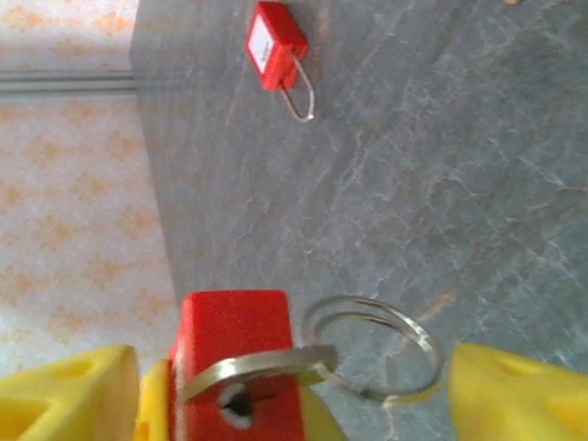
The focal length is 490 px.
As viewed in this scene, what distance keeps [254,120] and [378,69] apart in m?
0.163

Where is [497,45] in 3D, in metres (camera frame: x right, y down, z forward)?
(0.077, -0.066, 0.179)

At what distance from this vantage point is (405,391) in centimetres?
26.6

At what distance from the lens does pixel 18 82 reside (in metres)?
0.783

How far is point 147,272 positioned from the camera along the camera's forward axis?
80.3 centimetres

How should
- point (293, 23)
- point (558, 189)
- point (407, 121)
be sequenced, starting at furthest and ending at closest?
point (293, 23)
point (407, 121)
point (558, 189)

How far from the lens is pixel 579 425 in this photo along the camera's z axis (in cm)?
7.5

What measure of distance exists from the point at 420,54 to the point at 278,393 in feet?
0.576

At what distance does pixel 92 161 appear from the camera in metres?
0.818

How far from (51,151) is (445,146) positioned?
753 millimetres

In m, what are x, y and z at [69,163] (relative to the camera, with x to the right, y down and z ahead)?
(-0.374, -0.095, 0.801)

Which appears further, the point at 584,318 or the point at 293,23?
the point at 293,23

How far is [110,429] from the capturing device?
8.2cm

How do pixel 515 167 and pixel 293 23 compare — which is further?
pixel 293 23

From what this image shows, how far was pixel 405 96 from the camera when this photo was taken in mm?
228

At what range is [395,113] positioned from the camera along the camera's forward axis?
23.7 cm

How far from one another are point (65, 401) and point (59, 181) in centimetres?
80.2

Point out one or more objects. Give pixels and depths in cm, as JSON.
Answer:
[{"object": "key", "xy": [257, 370], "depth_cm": 7.7}]
